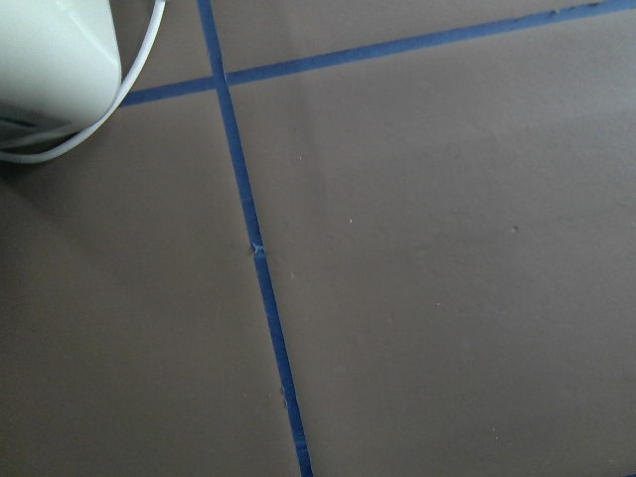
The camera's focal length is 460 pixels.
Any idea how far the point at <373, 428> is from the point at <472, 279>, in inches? 5.8 inches
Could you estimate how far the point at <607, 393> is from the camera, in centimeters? 38.7 centimeters
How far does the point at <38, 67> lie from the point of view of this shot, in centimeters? 23.5 centimeters
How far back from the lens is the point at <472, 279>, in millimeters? 374 millimeters
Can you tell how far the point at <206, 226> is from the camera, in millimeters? 363 millimeters
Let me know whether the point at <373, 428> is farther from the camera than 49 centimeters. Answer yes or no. no
